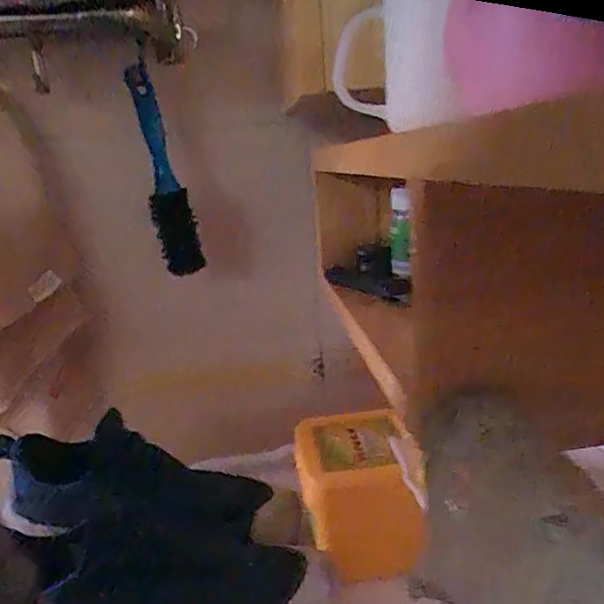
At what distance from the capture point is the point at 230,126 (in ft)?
2.283

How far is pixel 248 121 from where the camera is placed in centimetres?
65.1

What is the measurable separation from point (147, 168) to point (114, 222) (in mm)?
79

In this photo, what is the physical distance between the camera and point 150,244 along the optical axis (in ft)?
2.147

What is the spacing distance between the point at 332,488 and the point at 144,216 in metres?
0.382

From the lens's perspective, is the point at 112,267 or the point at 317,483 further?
the point at 112,267

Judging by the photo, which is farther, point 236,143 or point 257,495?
point 236,143

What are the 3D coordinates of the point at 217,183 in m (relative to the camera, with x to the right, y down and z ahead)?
(-0.116, -0.163, 0.756)

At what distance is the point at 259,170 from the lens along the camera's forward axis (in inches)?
26.32

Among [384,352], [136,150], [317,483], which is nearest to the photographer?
[317,483]

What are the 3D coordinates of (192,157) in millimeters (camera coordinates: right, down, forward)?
(-156, -206, 780)

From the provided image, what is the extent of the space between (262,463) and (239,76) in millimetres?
462

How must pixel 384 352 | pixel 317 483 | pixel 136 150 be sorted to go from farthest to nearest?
pixel 384 352, pixel 136 150, pixel 317 483

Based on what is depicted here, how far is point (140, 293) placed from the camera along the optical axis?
0.672 metres

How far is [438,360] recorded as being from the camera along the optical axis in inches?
25.80

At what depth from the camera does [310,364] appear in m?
0.743

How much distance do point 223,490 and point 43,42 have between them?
50.4 centimetres

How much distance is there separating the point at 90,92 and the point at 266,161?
0.204 meters

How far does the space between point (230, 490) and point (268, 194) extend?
345 mm

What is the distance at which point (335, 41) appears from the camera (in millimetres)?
385

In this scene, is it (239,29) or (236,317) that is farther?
(236,317)

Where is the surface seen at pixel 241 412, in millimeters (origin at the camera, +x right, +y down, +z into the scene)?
(-85, 155, 770)

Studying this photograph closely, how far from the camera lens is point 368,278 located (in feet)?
1.878
